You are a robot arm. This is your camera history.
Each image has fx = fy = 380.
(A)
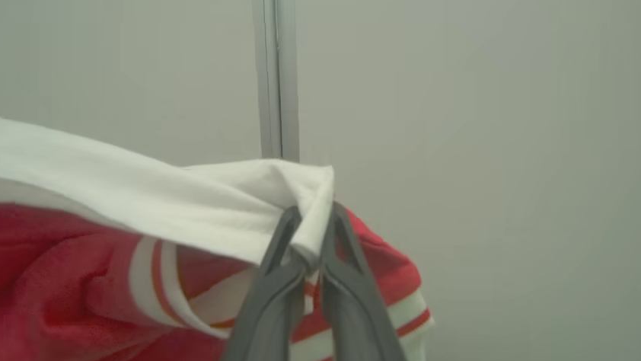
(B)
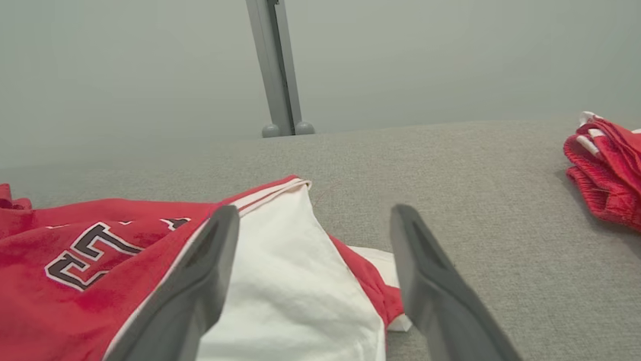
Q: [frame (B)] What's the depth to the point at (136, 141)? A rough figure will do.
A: The camera is 83 cm from the point at (136, 141).
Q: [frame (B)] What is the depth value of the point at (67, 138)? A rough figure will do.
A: Estimated at 83 cm.
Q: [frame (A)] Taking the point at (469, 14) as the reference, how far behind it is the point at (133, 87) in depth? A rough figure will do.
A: About 10 cm further away.
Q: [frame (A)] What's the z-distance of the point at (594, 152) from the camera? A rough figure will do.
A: I'd estimate 59 cm.
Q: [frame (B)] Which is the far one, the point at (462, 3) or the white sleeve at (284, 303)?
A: Looks like the point at (462, 3).
